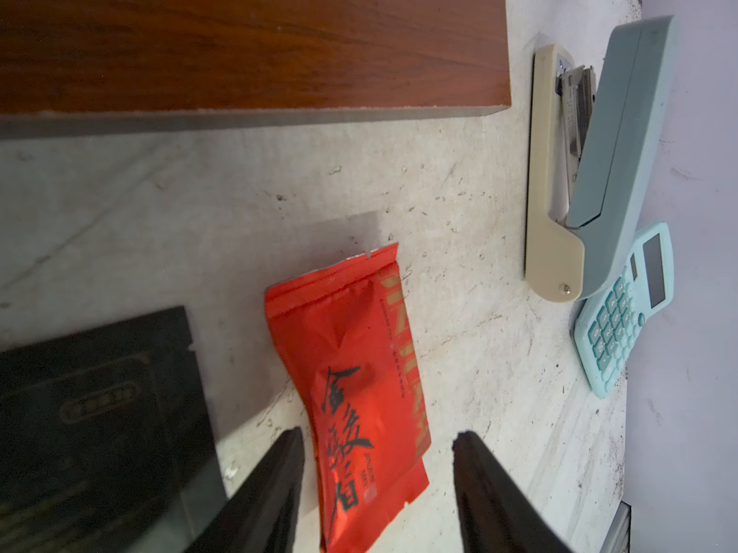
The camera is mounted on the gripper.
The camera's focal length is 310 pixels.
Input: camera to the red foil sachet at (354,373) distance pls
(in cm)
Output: The camera is separated from the red foil sachet at (354,373) by 10.7 cm.
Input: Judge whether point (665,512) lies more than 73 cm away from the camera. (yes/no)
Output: No
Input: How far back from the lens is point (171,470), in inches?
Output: Point (171,470) has a depth from the camera of 3.6 in.
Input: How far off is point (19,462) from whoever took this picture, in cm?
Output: The depth of point (19,462) is 7.3 cm.
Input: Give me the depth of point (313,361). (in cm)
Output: The distance from the camera to point (313,361) is 10.0 cm.
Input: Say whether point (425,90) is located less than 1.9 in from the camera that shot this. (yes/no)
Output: No
